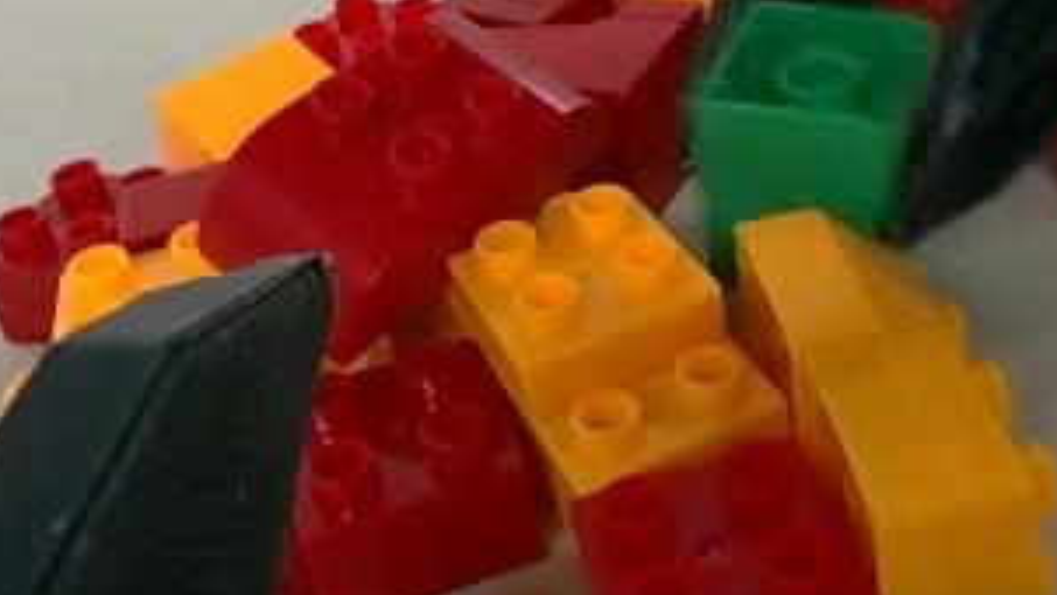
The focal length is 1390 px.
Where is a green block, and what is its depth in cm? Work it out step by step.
Pixel: (820, 106)
Edges: (690, 133), (910, 143)
Size in the image = √((910 - 690)² + (143 - 133)²) = 220 px
Real size ≈ 3.4 cm
Distance from the camera = focal length × real size / size in the image = 1390 × 3.4 / 220 = 21.5 cm
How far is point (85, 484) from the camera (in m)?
0.065
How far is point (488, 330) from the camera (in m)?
0.193
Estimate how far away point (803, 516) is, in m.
0.170
